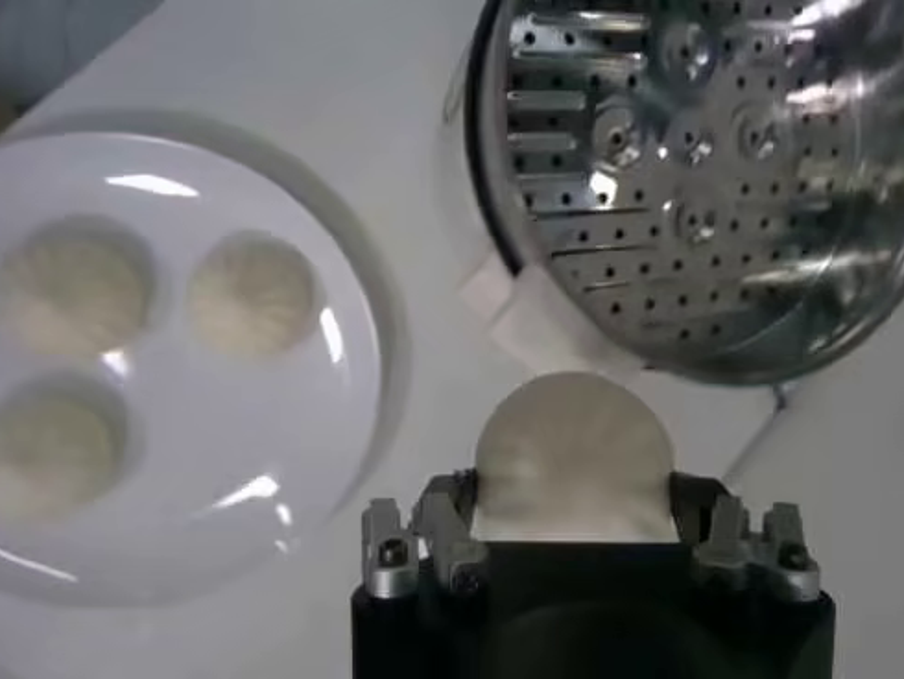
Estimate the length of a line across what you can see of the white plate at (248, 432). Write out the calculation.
True size ≈ 33.3 cm
Edges: (164, 141), (164, 600)
Apparent size = 600 - 141 = 459 px
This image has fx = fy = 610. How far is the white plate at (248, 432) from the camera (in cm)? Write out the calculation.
Distance from the camera = focal length × true size / apparent size = 610 × 33.3 / 459 = 44.3 cm
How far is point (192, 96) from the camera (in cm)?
42.4
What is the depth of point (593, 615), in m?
0.135
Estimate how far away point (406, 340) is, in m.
0.495
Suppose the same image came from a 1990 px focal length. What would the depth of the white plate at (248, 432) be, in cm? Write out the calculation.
Distance from the camera = focal length × true size / apparent size = 1990 × 33.3 / 459 = 144.4 cm
